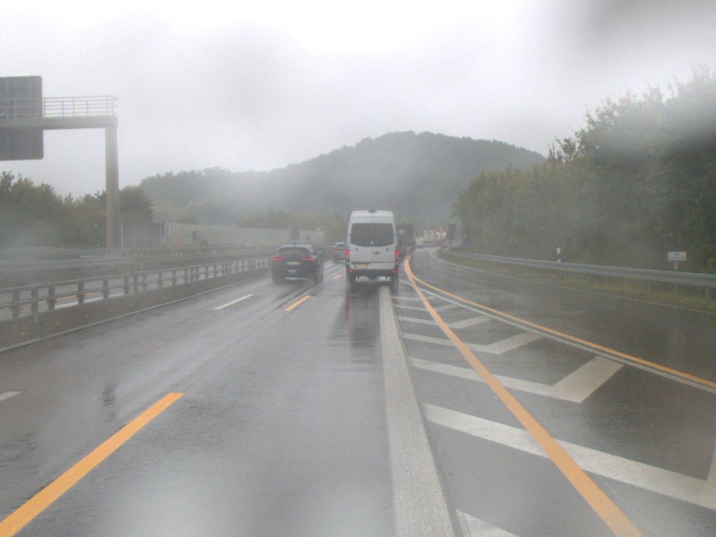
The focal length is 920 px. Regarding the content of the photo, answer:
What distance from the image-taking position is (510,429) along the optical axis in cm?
766

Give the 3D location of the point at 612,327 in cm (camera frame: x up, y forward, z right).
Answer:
(-163, 2649, 737)

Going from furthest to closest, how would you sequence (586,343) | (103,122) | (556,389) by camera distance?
(103,122) > (586,343) > (556,389)

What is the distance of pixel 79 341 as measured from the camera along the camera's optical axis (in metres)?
14.5

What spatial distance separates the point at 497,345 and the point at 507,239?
5650 cm

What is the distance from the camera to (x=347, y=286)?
33229mm

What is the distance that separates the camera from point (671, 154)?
32411 mm

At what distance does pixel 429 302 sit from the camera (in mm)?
24094

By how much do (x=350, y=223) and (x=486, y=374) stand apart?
74.8 feet

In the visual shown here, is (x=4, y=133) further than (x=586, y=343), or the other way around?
(x=4, y=133)

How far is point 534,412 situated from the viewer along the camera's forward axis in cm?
856

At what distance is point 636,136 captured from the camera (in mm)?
37828

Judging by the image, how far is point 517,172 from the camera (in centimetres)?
6967

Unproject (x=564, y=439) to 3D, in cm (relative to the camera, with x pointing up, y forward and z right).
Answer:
(-128, 723, 162)

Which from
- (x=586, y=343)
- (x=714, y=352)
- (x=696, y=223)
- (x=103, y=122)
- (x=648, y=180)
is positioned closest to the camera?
(x=586, y=343)

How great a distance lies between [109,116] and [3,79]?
640cm

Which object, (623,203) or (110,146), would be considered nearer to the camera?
(623,203)

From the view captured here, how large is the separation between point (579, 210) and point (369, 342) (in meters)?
16.9

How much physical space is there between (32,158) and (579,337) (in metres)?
40.9

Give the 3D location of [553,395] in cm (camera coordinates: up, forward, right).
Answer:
(-125, 953, 202)

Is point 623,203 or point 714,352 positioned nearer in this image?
point 714,352

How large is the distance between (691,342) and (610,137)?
14618 millimetres

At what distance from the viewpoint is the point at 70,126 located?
48.5 meters
